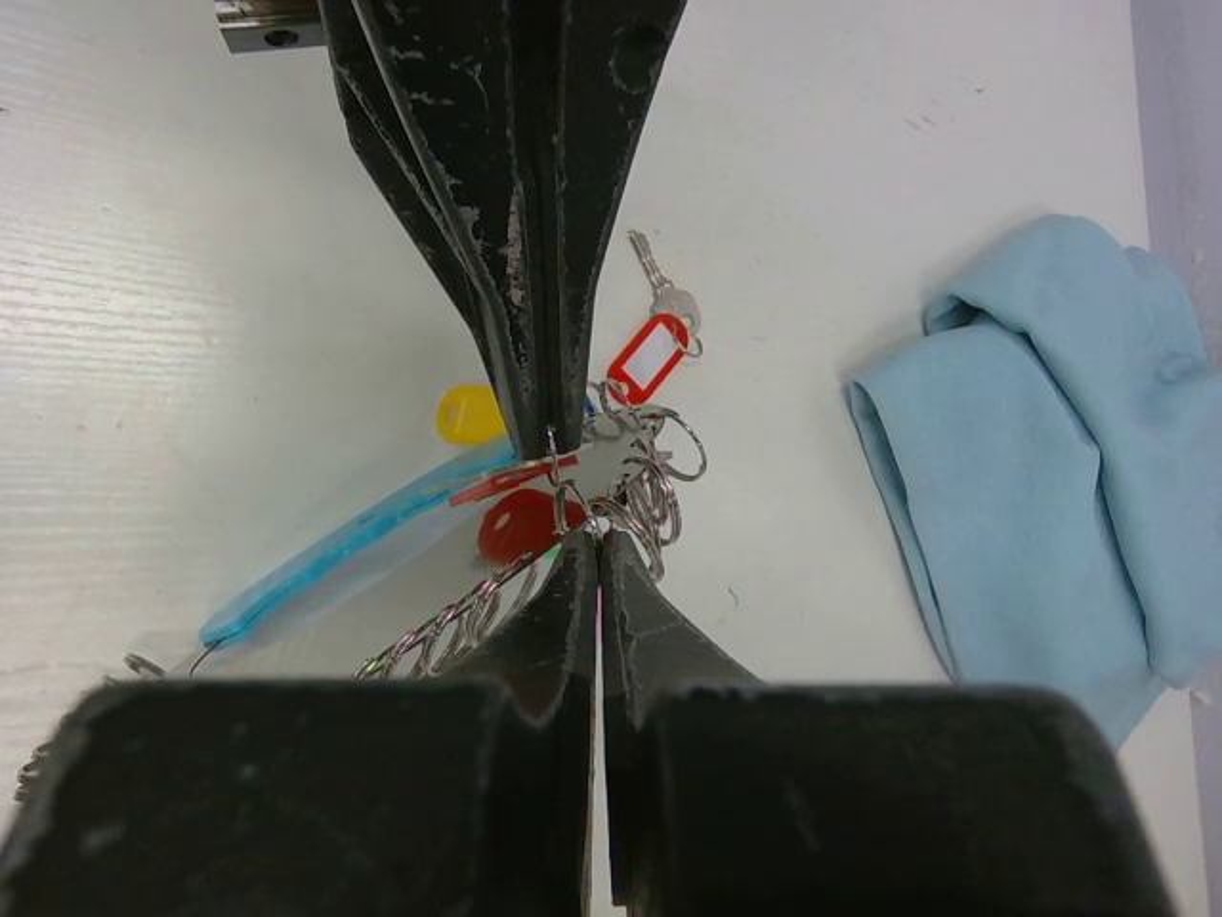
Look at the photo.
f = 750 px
The straight-line distance between the red tag @ (655, 352) and the yellow tag @ (468, 415) is 9.0 centimeters.
For the red tag @ (655, 352), the width is 2.1 centimeters.
The camera sees the red tag @ (655, 352) at a depth of 32.5 centimeters.
The yellow tag @ (468, 415) is at a depth of 28.3 centimeters.
